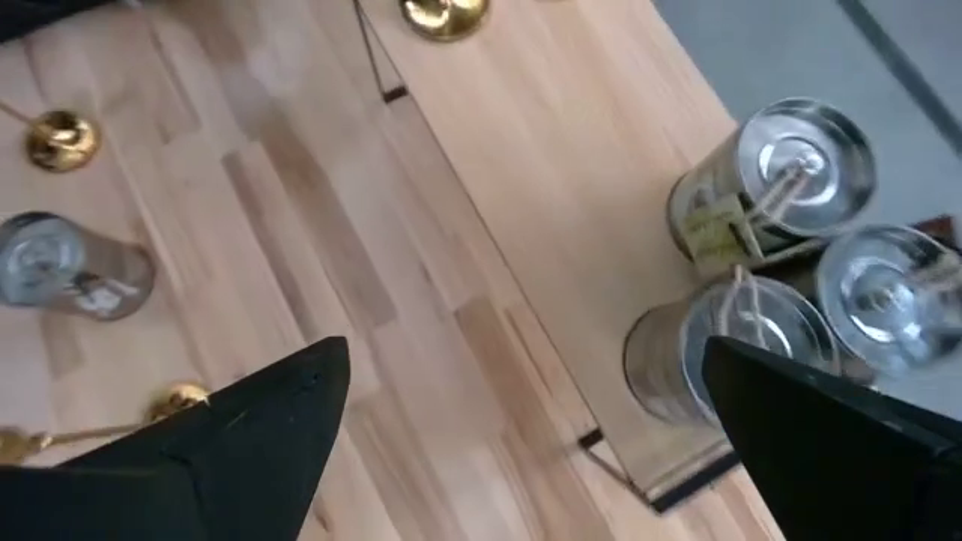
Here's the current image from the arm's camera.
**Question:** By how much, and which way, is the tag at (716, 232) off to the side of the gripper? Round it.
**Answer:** Right: 12 centimetres.

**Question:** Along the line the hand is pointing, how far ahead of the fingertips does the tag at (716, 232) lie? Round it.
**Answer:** 17 centimetres.

